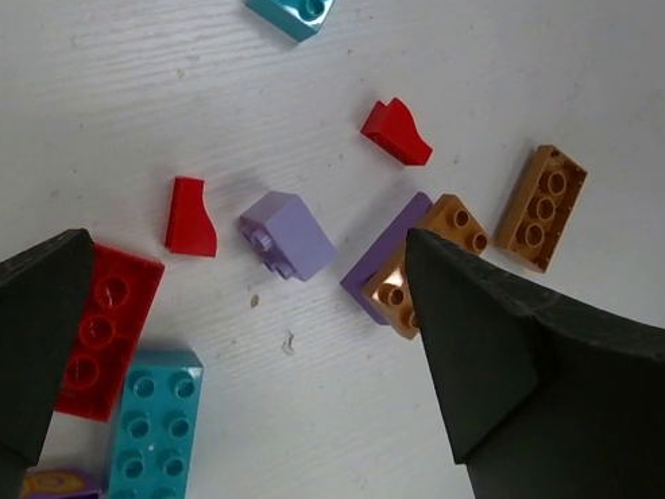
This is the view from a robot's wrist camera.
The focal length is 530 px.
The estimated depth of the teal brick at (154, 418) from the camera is 21.1cm.
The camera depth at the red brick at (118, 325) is 20.5cm.
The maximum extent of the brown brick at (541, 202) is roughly 6.3cm.
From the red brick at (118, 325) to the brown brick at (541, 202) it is 22.6cm.
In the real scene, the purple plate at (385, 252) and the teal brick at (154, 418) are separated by 12.5cm, point to point.
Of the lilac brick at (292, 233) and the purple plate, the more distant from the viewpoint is the purple plate.
